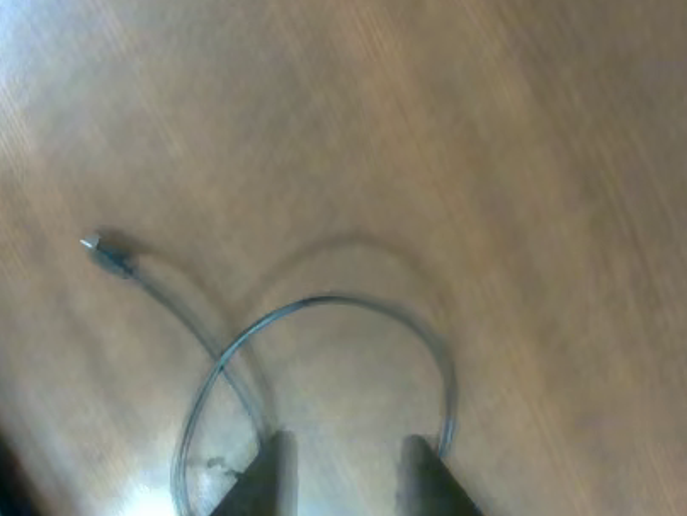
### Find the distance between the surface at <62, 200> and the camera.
10.4 inches

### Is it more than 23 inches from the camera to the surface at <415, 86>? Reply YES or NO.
NO

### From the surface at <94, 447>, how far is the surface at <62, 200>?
4.9 inches

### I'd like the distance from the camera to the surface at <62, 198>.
10.4 inches

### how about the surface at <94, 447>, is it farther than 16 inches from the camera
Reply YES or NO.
NO

